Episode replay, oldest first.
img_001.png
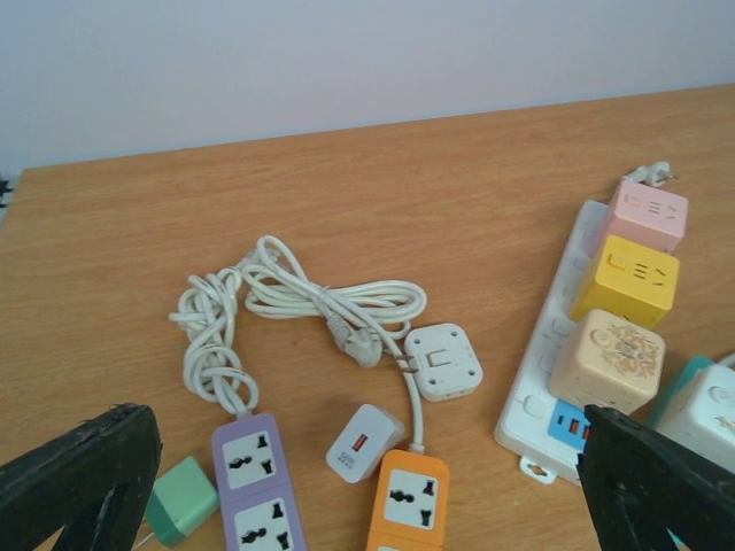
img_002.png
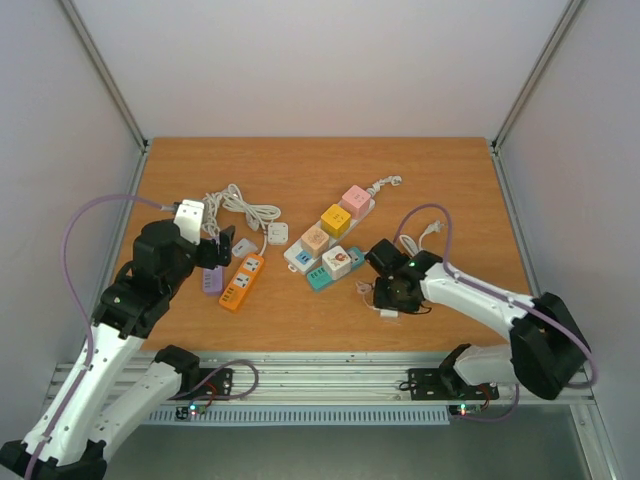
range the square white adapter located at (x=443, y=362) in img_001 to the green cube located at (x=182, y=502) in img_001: 8.9 in.
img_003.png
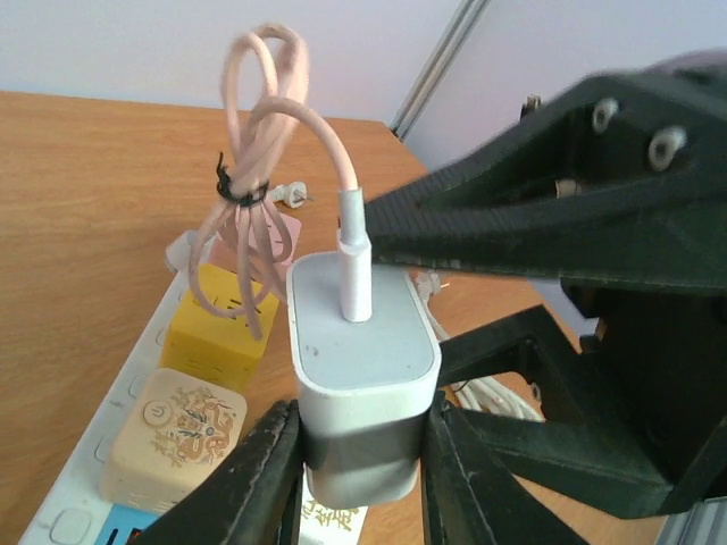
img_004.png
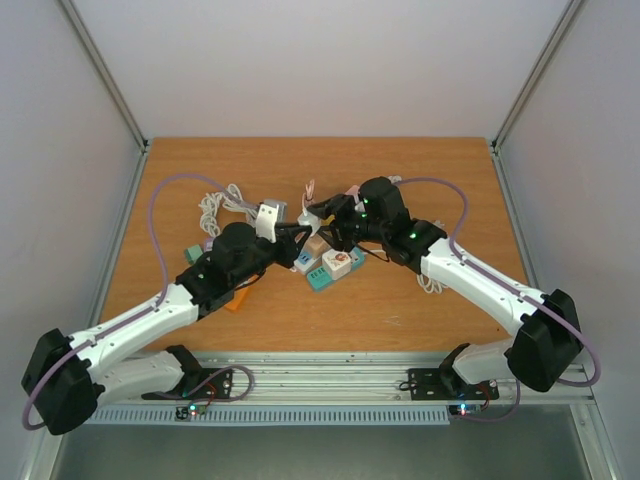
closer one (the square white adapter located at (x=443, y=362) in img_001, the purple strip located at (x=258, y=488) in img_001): The purple strip.
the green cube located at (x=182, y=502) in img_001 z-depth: 12.2 in.
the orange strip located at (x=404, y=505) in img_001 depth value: 12.0 in.
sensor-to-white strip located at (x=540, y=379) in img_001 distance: 14.4 in.
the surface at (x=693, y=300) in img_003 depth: 3.9 in.
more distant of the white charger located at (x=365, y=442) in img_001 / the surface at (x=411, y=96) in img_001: The surface at (x=411, y=96) in img_001.
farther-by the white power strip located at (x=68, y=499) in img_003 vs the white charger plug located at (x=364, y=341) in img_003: 5.9 in.
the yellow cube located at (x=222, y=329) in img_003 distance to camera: 10.8 in.
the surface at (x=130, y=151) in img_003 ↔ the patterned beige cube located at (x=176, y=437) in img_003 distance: 14.3 in.
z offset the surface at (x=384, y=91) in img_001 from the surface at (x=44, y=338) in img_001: 7.4 in.
